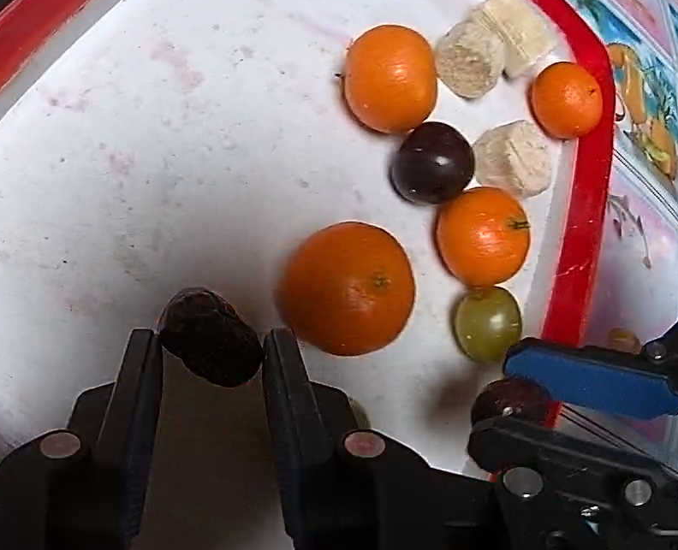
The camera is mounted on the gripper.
[INFO] the spot at pixel (251, 8) vs the spot at pixel (29, 340) nearer camera: The spot at pixel (29, 340)
[INFO] the spot at pixel (298, 487) vs the spot at pixel (341, 216) nearer camera: The spot at pixel (298, 487)
[INFO] estimated depth of the spot at pixel (449, 65): 7.8 inches
